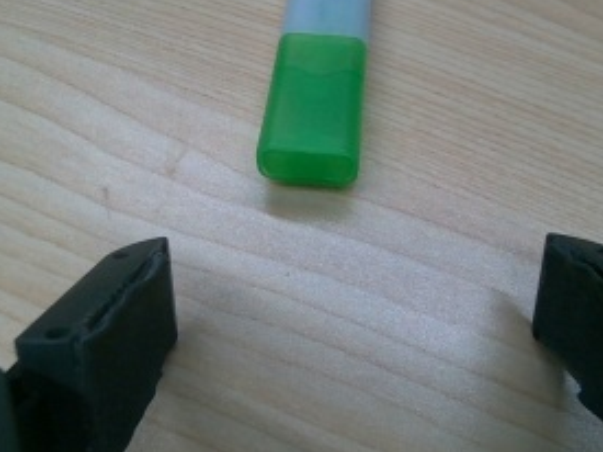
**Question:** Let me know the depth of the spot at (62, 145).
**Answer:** 13.1 cm

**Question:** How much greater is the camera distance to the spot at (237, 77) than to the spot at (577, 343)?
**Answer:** 6.5 cm

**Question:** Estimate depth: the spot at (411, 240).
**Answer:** 11.4 cm

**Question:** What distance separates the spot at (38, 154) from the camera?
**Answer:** 13.0 cm

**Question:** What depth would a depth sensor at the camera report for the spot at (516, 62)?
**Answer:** 14.2 cm

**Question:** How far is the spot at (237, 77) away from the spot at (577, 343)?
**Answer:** 11.1 cm

